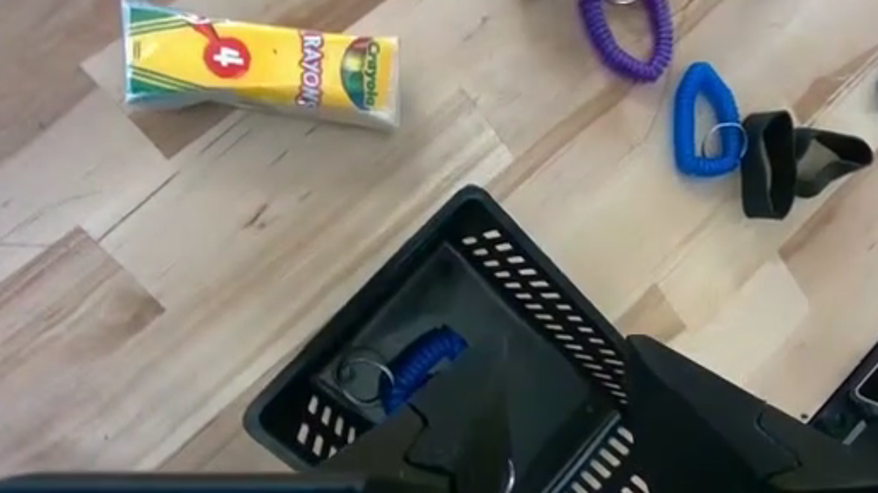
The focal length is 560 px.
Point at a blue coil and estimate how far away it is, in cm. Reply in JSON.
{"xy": [703, 82], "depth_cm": 28.2}
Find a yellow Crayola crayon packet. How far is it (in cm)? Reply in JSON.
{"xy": [321, 74], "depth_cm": 20.8}
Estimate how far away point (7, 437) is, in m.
0.205
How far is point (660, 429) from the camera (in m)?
0.084
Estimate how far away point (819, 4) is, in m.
0.308
